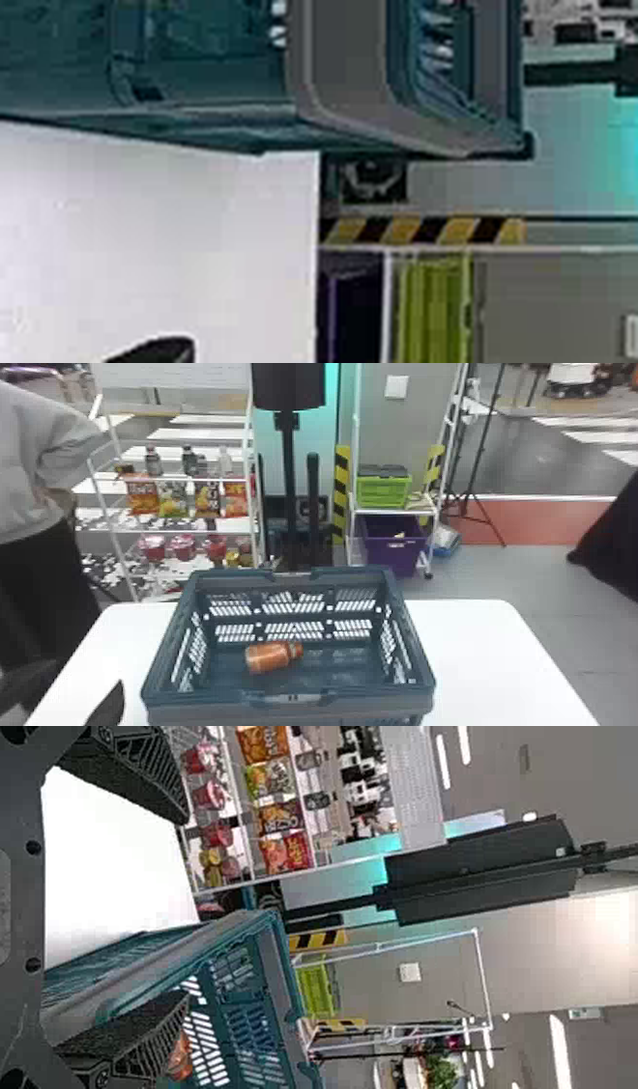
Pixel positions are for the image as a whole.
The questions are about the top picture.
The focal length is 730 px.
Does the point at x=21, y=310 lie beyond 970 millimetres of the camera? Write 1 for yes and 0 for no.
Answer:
0
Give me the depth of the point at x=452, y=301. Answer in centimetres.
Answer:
195.7 centimetres
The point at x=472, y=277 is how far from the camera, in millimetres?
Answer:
1948 millimetres
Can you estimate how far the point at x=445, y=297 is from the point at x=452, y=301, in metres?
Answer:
0.021 metres
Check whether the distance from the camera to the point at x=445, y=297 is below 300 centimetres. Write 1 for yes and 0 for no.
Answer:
1
